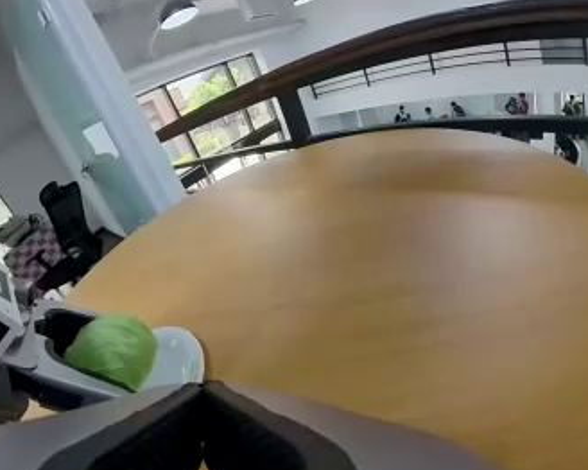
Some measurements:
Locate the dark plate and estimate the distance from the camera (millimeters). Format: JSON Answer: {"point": null, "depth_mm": null}
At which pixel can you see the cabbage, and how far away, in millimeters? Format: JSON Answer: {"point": [108, 347], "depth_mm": 176}
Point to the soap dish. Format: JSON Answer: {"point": null}
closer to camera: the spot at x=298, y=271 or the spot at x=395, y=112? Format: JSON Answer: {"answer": "spot at x=298, y=271"}
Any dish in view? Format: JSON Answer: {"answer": true}
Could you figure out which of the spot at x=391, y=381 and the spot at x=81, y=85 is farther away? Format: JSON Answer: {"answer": "spot at x=81, y=85"}
